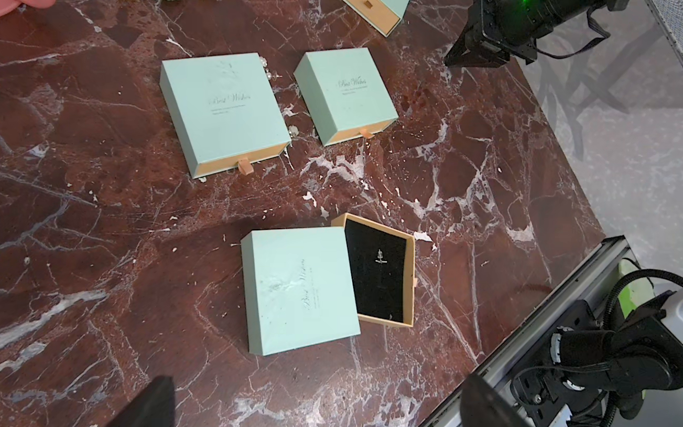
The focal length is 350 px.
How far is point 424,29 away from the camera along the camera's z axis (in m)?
0.552

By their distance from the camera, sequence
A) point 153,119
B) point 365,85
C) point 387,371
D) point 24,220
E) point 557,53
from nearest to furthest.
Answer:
point 24,220 → point 153,119 → point 387,371 → point 365,85 → point 557,53

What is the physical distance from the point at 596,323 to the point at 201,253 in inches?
22.33

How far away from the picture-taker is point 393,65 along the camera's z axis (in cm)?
49.2

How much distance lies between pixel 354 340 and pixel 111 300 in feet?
0.709

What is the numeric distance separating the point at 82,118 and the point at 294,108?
201mm

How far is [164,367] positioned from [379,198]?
267mm

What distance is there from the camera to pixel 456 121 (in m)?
0.531

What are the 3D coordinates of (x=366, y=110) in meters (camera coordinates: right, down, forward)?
(0.026, -0.108, 0.392)

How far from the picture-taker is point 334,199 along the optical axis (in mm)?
386

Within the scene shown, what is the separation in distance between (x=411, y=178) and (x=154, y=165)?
29.6cm

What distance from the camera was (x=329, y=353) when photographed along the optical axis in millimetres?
339

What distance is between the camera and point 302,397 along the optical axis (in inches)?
12.42

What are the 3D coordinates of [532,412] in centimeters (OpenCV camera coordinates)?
(22.3, 21.7, 44.2)

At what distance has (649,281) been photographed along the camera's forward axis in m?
0.635

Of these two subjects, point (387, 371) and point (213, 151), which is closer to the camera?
point (213, 151)

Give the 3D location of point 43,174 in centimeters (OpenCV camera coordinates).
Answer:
(-23.0, -2.8, 25.4)

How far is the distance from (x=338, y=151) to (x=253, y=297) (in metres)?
0.187

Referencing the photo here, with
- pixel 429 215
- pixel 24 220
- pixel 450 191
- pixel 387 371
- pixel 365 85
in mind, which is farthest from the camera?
pixel 450 191

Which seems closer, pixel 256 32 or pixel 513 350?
pixel 256 32

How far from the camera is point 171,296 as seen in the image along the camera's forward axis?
281 mm

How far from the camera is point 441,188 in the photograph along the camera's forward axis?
477mm

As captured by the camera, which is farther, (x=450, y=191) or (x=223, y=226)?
(x=450, y=191)
